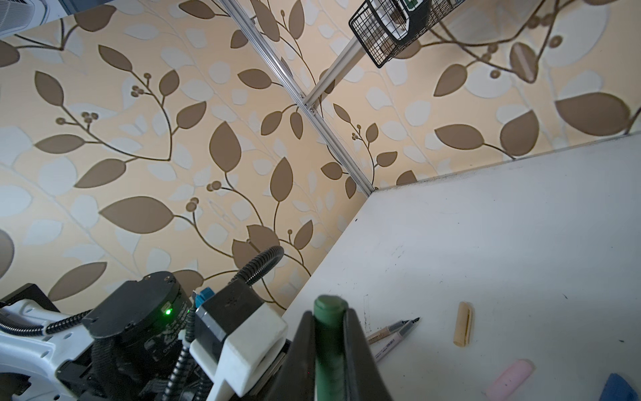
**Question:** I'd like to know which is nearer the camera: point (x=387, y=52) or point (x=241, y=295). Reply in plain English.
**Answer:** I'd say point (x=241, y=295).

**Question:** Give me the range from the camera to the pale pen seen at (x=395, y=326). Reply in plain English.
**Answer:** Around 38.7 centimetres.

**Question:** Compared to point (x=172, y=292), how much farther from the lens is point (x=105, y=62)? Reply in plain English.
**Answer:** It's 42.9 centimetres deeper.

**Question:** So how far away from us is point (x=213, y=173) in this picture? Reply in plain English.
**Answer:** That's 70.7 centimetres.

**Question:** Give me the range from the camera to point (x=179, y=161). Reply in plain English.
**Answer:** That's 66.7 centimetres.

**Question:** Are the camera and point (x=295, y=271) separated by more than 60 centimetres?
**Answer:** Yes

